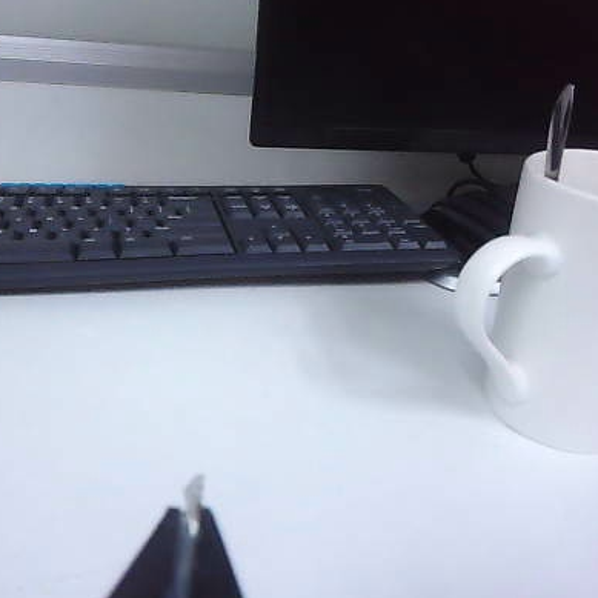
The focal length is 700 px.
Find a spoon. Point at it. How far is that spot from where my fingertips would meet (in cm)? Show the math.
Where the fingertips would meet: pixel (192, 532), depth ≈ 9.5 cm
Spoon: pixel (560, 120), depth ≈ 28.3 cm
Ahead = object depth − fingertip depth = 28.3 − 9.5 = 18.8 cm
Right of the fingertips ≈ 13.0 cm
Down from the fingertips ≈ -9.1 cm
Straight-line distance = √(ahead² + right² + down²) = √(18.8² + 13.0² + (-9.1)²) = 24.6 cm
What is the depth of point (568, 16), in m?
0.44
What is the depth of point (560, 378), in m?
0.31
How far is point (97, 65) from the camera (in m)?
0.57
